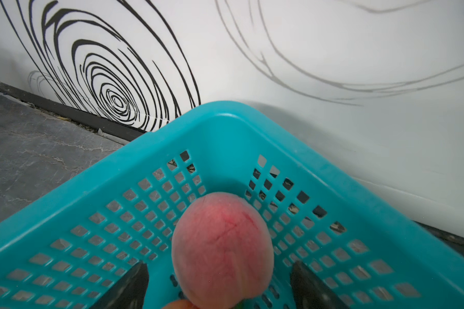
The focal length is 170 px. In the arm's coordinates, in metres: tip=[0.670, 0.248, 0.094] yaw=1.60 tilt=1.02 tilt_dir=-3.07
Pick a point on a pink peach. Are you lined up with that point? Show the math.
Pink peach: at (222, 248)
Going straight down, the gripper lands at: (220, 252)
Gap right in the image ≈ 0.000 m
Gap up in the image ≈ 0.002 m
Image right, in the arm's axes = (cos(yaw), sin(yaw)) = (cos(1.60), sin(1.60)) = (-0.029, 1.000)
Image up, in the arm's axes = (-sin(yaw), cos(yaw)) = (-1.000, -0.029)
Move = gap right × image right + gap up × image up = 0.000 × (-0.029, 1.000) + 0.002 × (-1.000, -0.029) = (-0.002, 0.000) m
New position = tip + move = (0.670, 0.248) + (-0.002, 0.000) = (0.668, 0.248) m
Distance to move = √((-0.002)² + 0.000²) = 0.002 m
Lined up (within 0.02 m)? 0.002 < 0.02, so yes
